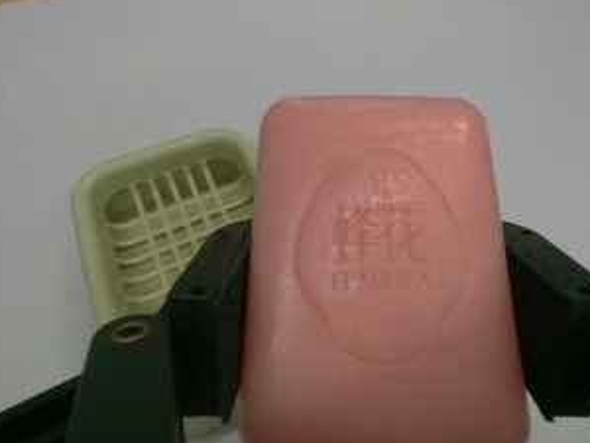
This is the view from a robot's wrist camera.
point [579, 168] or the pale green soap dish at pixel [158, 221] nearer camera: The pale green soap dish at pixel [158, 221].
